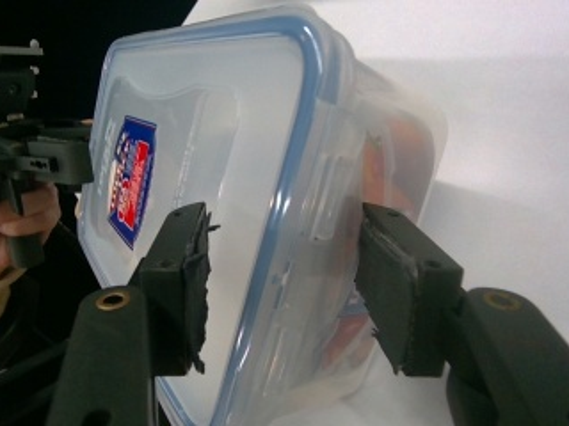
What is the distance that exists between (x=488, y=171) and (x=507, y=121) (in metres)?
0.023

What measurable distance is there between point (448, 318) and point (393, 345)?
14mm

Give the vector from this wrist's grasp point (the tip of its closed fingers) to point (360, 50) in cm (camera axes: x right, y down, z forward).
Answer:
(4.7, -10.6, 12.8)

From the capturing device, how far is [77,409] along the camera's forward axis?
0.144 ft

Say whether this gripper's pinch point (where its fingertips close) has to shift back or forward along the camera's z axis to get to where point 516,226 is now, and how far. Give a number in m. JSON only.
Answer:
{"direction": "forward", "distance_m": 0.034}

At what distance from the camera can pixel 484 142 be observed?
0.548 ft

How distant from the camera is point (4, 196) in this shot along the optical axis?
25.4 centimetres

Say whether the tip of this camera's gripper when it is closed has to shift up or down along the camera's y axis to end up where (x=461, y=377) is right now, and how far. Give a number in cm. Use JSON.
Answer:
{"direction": "down", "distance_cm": 2.2}

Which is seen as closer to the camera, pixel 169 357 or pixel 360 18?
pixel 169 357

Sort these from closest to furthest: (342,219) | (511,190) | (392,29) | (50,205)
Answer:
(342,219) → (511,190) → (392,29) → (50,205)

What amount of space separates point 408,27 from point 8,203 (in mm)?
283

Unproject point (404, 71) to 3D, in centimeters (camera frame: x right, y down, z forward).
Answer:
(6.3, -7.5, 21.0)

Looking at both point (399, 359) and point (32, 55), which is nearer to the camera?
point (399, 359)

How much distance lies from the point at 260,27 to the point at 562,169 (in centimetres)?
11.9

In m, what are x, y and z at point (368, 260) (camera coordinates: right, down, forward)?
(0.020, 0.011, 0.095)

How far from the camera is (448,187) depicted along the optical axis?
0.553ft

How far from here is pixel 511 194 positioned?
152 mm

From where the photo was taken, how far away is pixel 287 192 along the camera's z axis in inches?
3.20

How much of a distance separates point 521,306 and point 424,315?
16mm

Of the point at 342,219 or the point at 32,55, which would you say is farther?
the point at 32,55

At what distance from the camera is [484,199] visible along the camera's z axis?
15.7cm

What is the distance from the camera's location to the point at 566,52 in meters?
0.162

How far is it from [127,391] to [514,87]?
0.184 metres

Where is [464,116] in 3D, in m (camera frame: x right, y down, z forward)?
(0.079, -0.043, 0.177)

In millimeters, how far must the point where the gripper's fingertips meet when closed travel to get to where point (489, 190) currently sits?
94

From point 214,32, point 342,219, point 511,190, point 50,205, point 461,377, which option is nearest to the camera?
point 461,377

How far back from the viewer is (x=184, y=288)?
0.069 meters
